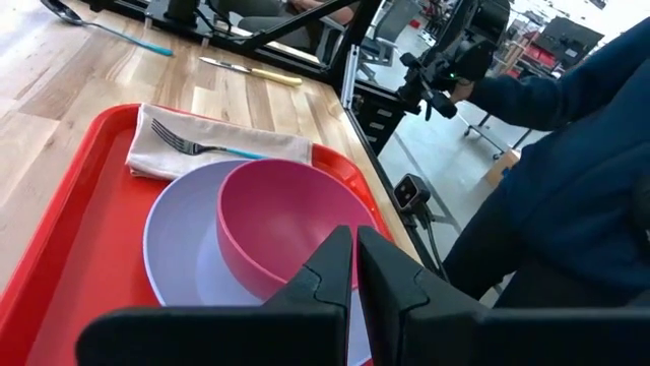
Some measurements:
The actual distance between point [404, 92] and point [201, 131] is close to 0.620 m.
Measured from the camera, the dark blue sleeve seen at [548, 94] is 0.614 m away.
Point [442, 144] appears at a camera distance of 3.144 m.
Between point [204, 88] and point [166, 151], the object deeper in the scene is point [204, 88].
